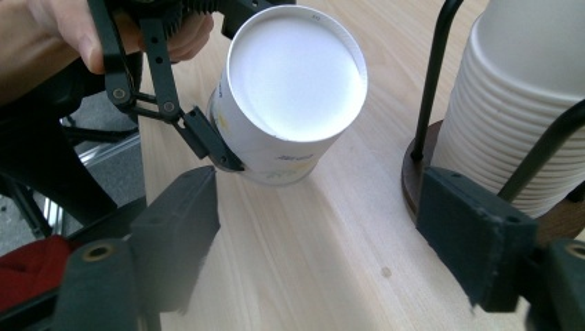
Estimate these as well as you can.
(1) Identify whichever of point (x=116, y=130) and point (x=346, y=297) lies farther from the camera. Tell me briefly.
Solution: Point (x=116, y=130) is further away.
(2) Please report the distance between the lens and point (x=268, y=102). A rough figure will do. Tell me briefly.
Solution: Depth: 107 millimeters.
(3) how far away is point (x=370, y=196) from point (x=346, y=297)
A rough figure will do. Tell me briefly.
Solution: About 72 millimeters, straight-line.
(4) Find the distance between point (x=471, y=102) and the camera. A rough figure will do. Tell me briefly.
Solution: I'd estimate 136 millimeters.
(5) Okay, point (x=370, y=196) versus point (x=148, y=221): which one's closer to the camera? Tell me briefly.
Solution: Point (x=148, y=221), by the look of it.
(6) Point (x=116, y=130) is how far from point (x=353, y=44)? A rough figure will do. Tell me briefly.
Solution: roughly 1459 millimeters
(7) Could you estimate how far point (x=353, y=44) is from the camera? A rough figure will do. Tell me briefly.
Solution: I'd estimate 115 millimeters.
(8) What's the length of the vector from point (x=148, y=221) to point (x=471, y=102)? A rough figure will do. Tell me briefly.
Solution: Around 139 millimeters, point to point.
